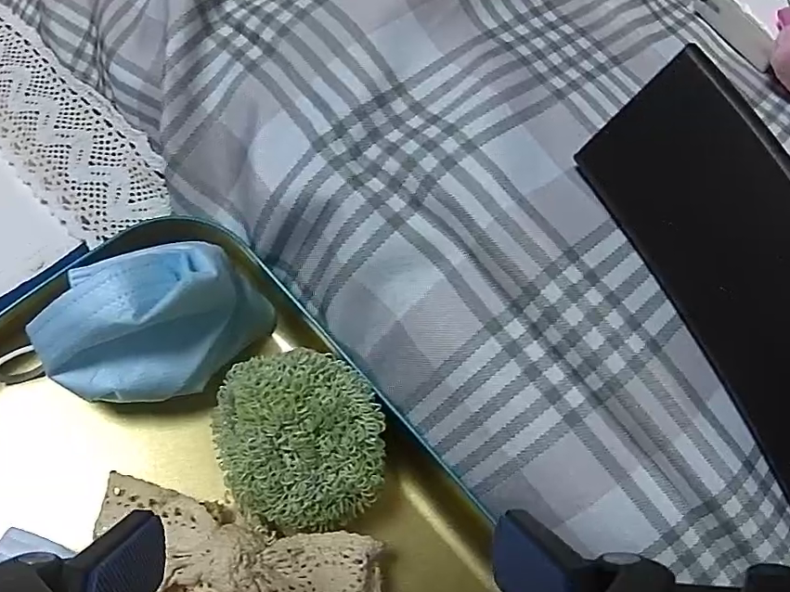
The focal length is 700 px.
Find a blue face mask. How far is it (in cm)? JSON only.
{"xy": [141, 333], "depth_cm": 23.2}
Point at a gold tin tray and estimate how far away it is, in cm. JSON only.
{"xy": [420, 472], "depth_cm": 26.2}
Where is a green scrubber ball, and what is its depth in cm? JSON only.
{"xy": [299, 443], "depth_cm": 22.2}
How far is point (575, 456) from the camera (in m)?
0.22
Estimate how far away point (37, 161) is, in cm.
32.0
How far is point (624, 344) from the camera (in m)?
0.21
